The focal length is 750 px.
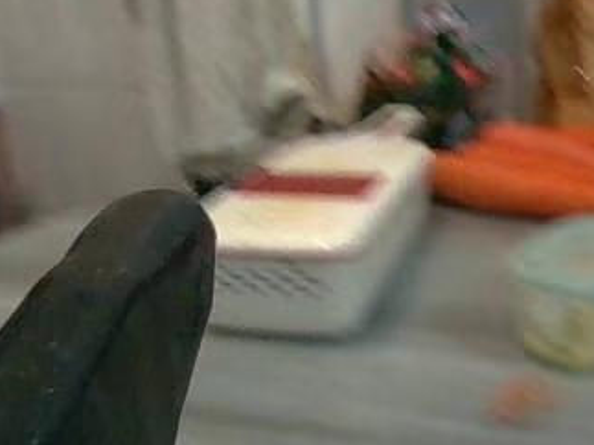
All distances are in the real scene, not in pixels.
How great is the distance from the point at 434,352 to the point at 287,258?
0.083m

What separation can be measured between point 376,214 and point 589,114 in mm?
335

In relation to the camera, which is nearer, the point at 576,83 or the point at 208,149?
the point at 576,83

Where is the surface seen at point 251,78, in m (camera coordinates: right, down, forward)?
(-0.054, -0.176, 0.919)

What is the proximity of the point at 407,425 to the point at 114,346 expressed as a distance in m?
0.249

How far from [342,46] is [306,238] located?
583mm

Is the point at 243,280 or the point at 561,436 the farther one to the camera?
the point at 243,280

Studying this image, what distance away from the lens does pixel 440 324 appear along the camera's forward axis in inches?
15.04

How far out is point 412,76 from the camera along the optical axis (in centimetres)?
63.7

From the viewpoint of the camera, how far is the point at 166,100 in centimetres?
97.0

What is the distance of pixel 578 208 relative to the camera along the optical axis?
48.5cm

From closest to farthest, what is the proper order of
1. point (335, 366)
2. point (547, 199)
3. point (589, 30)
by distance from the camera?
1. point (335, 366)
2. point (547, 199)
3. point (589, 30)

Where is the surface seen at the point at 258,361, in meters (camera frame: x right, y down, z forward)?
(-0.017, 0.066, 0.365)

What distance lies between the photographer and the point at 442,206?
21.87 inches

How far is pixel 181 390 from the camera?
0.093 m

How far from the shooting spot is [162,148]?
994mm

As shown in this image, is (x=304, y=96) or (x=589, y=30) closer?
(x=589, y=30)

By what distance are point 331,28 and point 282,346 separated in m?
0.598

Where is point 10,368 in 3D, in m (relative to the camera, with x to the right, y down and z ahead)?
(-0.023, 0.012, 0.067)

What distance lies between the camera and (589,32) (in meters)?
0.612

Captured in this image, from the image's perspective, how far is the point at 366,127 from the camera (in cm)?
56.9

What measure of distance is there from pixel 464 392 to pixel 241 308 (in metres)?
0.120

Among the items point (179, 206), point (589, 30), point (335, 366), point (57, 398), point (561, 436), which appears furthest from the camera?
point (589, 30)
